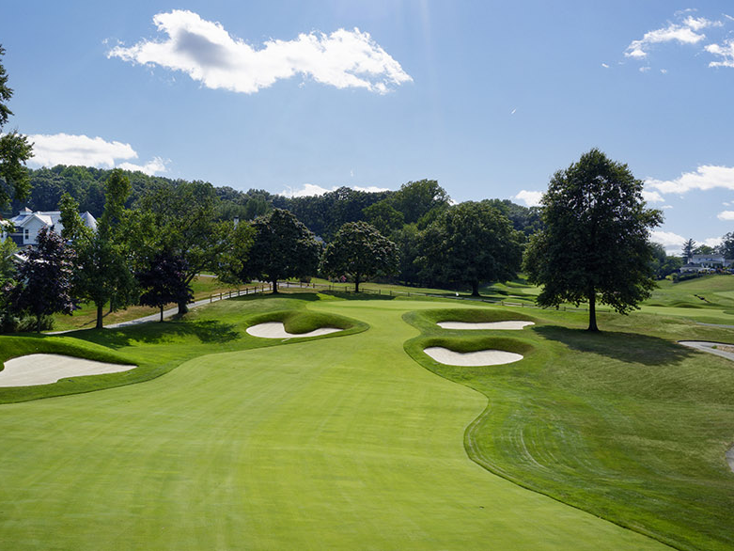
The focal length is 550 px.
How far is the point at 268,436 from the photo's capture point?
14968 millimetres

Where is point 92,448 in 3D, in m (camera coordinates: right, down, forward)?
(-6.32, 3.97, 11.93)

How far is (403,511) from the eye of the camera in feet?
31.6

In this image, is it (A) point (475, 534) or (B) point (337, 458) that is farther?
(B) point (337, 458)

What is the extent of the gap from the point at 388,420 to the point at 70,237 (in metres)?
33.5

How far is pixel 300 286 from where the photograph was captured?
259ft

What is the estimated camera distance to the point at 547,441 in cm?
1807

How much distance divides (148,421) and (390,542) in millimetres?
10005

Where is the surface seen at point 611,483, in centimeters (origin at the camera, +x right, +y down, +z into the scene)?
(560, 485, 1343)

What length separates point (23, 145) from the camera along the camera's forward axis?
3405 cm

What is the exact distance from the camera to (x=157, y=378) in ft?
75.6

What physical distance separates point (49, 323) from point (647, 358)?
40769mm

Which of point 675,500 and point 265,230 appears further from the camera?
point 265,230

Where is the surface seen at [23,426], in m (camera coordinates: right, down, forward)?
(-9.05, 3.97, 13.43)

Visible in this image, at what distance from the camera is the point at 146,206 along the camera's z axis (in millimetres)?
49405

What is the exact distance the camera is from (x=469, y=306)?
5187 centimetres

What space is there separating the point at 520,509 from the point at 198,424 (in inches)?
365

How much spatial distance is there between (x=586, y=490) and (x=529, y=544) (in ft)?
15.4

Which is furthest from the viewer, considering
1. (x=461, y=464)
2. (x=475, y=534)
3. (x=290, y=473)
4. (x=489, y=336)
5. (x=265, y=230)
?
(x=265, y=230)

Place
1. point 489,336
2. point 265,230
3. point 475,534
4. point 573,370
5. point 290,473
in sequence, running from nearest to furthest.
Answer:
point 475,534, point 290,473, point 573,370, point 489,336, point 265,230

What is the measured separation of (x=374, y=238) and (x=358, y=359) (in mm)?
45590

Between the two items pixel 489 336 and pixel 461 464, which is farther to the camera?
pixel 489 336

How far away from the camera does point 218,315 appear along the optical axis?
5111 cm
